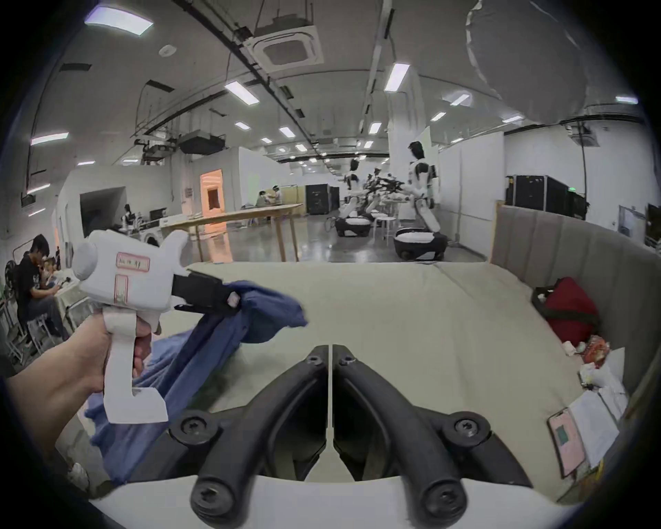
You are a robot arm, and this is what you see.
estimated depth of the surface at [491, 196]: 6.2 ft
camera depth of the surface at [218, 167]: 19.4 ft
the surface at [283, 253] observed depth: 6.3 ft
